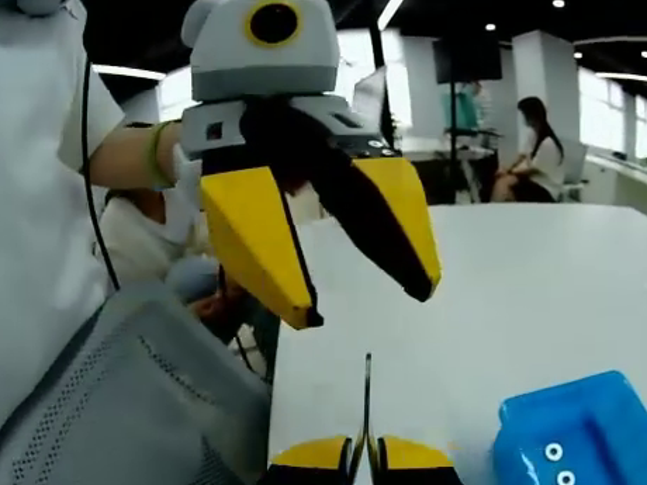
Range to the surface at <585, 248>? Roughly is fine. ~41 centimetres
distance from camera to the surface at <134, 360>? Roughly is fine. ~17 centimetres
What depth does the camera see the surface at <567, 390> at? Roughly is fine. ~13 centimetres
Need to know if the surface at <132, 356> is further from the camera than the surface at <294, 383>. no
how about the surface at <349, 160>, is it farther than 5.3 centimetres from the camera yes
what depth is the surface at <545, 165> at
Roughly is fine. ~156 centimetres
